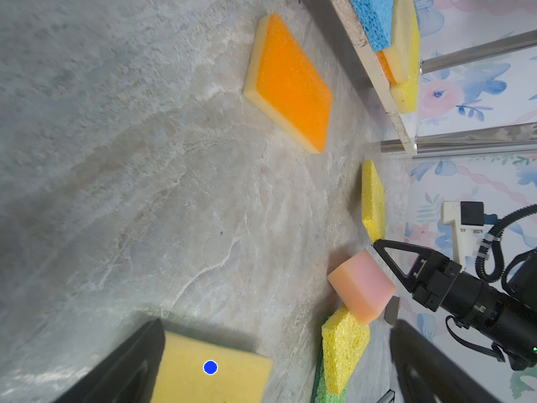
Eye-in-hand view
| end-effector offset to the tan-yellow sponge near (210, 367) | Left: 41 mm / down: 74 mm / forward: 30 mm |
